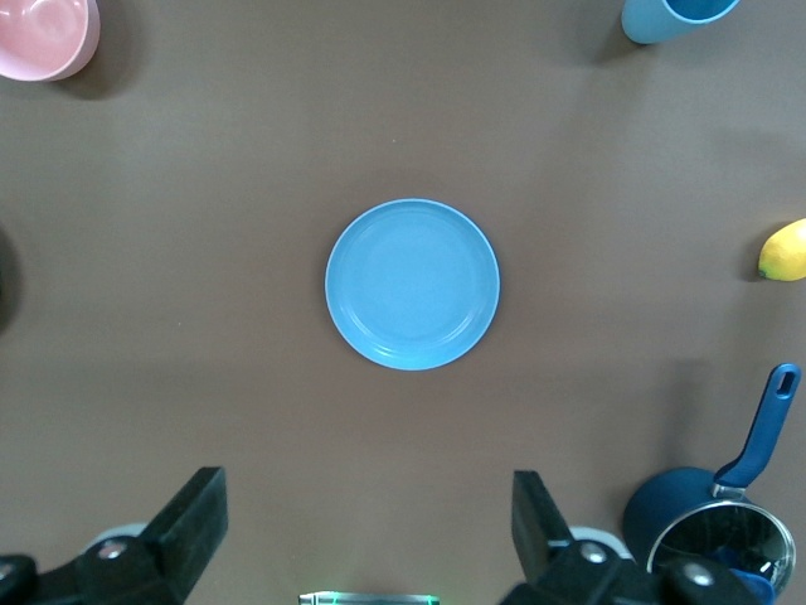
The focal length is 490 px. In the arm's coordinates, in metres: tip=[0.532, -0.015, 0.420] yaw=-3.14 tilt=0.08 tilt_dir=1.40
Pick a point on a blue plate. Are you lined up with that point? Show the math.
Blue plate: pixel (413, 285)
Going straight down, the gripper lands at: (398, 285)
Offset right in the picture ≈ 0.018 m
Offset up in the picture ≈ 0.000 m
Picture right, in the arm's axes = (cos(yaw), sin(yaw)) = (cos(-3.14), sin(-3.14)) = (-1.000, -0.002)
Picture up, in the arm's axes = (-sin(yaw), cos(yaw)) = (0.002, -1.000)
Move = offset right × picture right + offset up × picture up = 0.018 × (-1.000, -0.002) + 0.000 × (0.002, -1.000) = (-0.018, 0.000) m
New position = tip + move = (0.532, -0.015) + (-0.018, 0.000) = (0.514, -0.015) m
Distance to move = √((-0.018)² + 0.000²) = 0.018 m
Lined up (within 0.02 m)? 0.018 < 0.02, so yes
